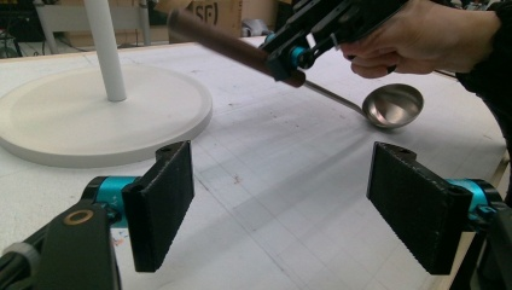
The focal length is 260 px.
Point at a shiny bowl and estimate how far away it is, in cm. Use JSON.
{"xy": [391, 105], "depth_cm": 32.1}
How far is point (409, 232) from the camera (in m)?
0.08
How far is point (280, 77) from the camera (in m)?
0.23
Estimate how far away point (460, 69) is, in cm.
25.8
